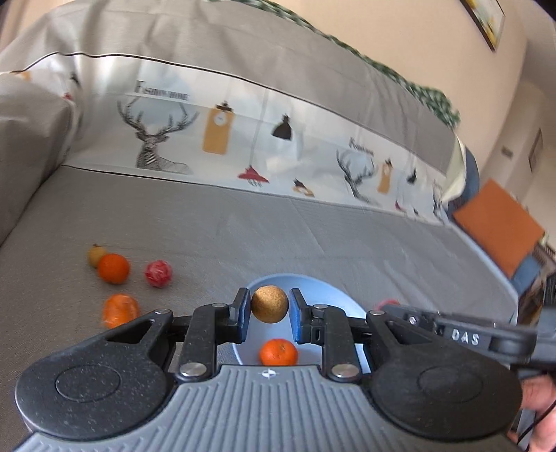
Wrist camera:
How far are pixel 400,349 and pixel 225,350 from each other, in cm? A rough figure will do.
Around 22 centimetres, point to point.
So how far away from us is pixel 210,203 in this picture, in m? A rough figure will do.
Its depth is about 0.47 metres.
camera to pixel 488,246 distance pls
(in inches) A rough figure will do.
It's about 40 inches away.
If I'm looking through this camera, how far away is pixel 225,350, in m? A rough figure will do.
0.25 metres.
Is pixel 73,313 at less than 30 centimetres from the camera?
Yes
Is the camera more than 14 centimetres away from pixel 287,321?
Yes
